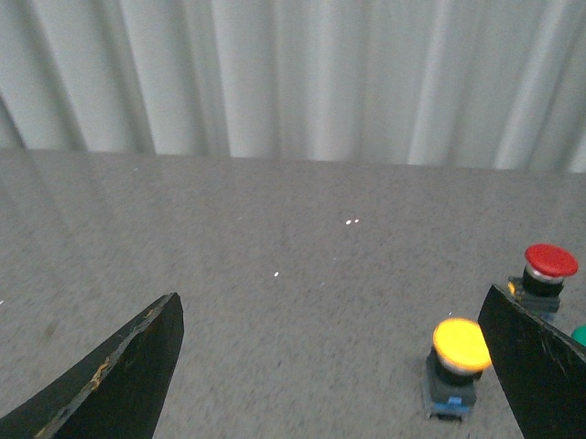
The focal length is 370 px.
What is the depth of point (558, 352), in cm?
7.4
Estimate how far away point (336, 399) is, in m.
0.282
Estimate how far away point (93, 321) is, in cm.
35.4
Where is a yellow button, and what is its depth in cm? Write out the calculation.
Location: (459, 340)
Opposite edges: (450, 318), (469, 371)
Apparent size = √((469 - 450)² + (371 - 318)²) = 56 px
Physical size ≈ 3.6 cm
Depth = focal length · physical size / apparent size = 370 · 3.6 / 56 = 23.8 cm
